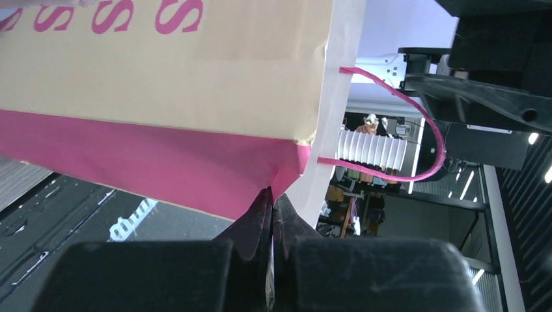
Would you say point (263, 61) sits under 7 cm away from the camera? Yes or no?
No.
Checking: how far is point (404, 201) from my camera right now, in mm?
Approximately 4283 mm.
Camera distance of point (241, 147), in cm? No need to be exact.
It's about 11 cm away.
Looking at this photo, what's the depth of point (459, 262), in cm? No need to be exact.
I'd say 3 cm.
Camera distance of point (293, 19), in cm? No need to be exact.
The camera is 10 cm from point (293, 19).
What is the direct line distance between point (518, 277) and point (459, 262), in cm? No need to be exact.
Close to 449 cm.
